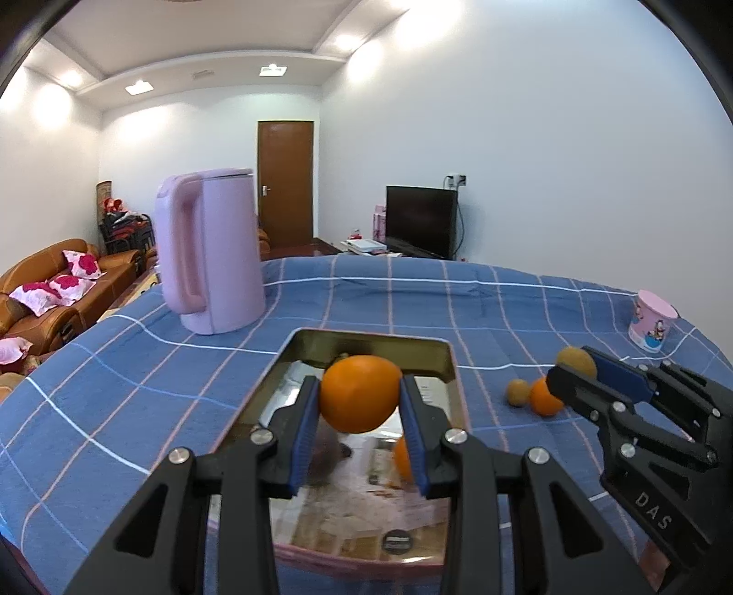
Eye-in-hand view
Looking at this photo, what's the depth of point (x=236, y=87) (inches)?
Estimated at 112.0 inches.
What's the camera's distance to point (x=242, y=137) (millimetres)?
About 3250 millimetres from the camera.
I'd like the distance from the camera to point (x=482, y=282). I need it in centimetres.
It's 41.6 centimetres away.
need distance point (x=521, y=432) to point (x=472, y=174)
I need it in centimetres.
Roughly 167.5 centimetres in a straight line.
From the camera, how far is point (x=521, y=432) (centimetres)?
Estimated at 19.6 centimetres.
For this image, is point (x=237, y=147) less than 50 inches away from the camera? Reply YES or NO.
NO
